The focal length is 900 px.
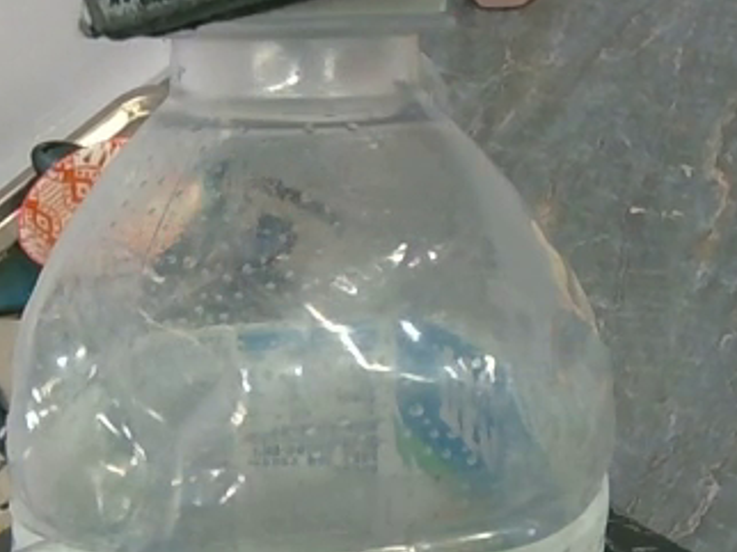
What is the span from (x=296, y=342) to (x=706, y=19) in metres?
0.684

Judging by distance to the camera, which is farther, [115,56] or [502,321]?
[115,56]

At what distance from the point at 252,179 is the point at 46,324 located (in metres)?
0.024

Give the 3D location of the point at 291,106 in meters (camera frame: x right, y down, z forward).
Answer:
(-0.008, -0.016, 0.089)

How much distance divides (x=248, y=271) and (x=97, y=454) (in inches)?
0.81

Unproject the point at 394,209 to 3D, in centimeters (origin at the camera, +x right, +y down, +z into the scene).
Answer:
(0.2, -0.6, 8.6)

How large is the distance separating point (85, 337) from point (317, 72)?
33 mm

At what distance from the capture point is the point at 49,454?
77mm

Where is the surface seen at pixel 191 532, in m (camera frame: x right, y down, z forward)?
(-0.015, 0.021, 0.072)

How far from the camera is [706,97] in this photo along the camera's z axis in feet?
2.079

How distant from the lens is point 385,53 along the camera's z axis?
89 mm

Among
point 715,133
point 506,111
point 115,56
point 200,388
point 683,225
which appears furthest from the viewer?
point 115,56

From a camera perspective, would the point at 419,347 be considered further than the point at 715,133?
No

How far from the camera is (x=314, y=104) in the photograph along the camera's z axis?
0.292 feet

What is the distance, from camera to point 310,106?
0.089m

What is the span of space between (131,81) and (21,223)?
0.233 meters

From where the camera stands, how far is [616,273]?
0.553m

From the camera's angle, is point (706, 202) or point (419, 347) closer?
point (419, 347)

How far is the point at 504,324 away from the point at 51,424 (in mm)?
42

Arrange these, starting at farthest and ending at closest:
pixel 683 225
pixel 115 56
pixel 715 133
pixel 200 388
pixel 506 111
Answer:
pixel 115 56
pixel 506 111
pixel 715 133
pixel 683 225
pixel 200 388

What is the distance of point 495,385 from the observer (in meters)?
0.080

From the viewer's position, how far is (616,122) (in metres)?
0.631

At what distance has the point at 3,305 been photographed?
22.06 inches
